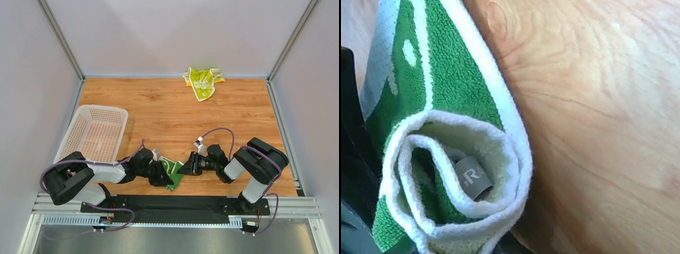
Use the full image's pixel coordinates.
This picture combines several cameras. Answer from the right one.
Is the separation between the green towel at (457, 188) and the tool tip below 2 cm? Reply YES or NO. NO
